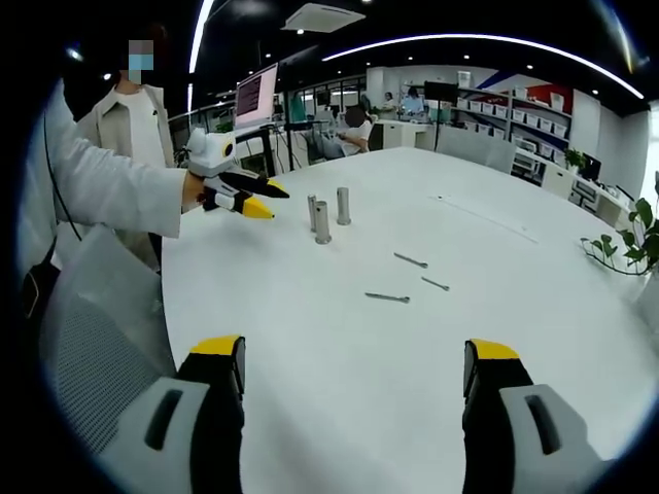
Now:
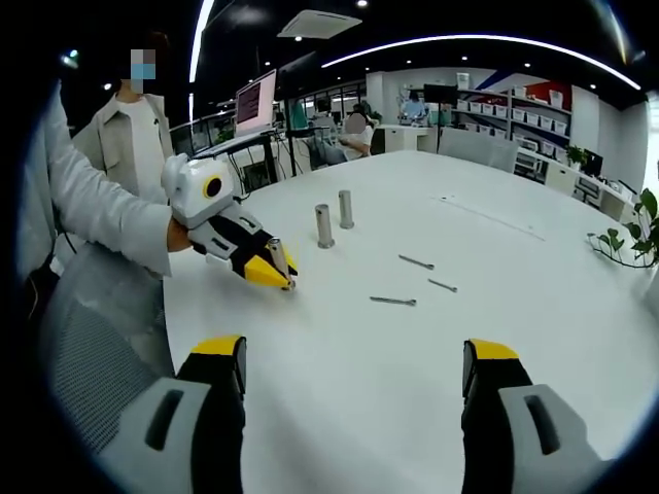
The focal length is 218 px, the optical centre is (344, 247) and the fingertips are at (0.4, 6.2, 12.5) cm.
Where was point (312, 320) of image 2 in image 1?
[307, 315]
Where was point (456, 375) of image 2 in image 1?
[455, 375]
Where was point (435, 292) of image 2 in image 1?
[428, 290]
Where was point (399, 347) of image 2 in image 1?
[392, 342]
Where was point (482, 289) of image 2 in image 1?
[474, 289]
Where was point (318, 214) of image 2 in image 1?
[317, 210]
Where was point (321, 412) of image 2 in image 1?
[316, 406]
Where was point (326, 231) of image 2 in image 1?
[324, 227]
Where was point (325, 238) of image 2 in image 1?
[323, 234]
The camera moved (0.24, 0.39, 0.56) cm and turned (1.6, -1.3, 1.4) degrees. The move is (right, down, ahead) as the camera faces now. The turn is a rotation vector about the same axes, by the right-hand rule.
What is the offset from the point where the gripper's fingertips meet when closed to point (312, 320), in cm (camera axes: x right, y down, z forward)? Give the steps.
Match in image 1: (307, 315)
Lens distortion: small
With the camera's turn undone = (307, 315) rotated by (-1.6, 1.3, -1.4) degrees = (314, 322)
Disparity in x = 314 − 312 = 2 px, too small to triangulate
Estimated depth ≈ 21.9 cm
Right of the camera ≈ -3.4 cm
Down from the camera ≈ 7.7 cm
Offset = (right, down, depth) − fingertips = (-3.4, 7.7, 21.9) − (0.4, 6.2, 12.5) = (-3.8, 1.5, 9.4) cm
Would closing now pinch that exact spot? no
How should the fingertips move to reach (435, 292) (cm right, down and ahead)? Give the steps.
Match in image 1: (428, 290)
Lens distortion: small
With the camera's turn undone = (428, 290) rotated by (-1.6, 1.3, -1.4) degrees = (435, 295)
Disparity in y = 295 − 292 = 3 px, too small to triangulate
Estimated depth ≈ 23.7 cm
Right of the camera ≈ 10.7 cm
Down from the camera ≈ 5.3 cm
Offset = (right, down, depth) − fingertips = (10.7, 5.3, 23.7) − (0.4, 6.2, 12.5) = (10.3, -0.9, 11.2) cm
Would closing now pinch that exact spot? no
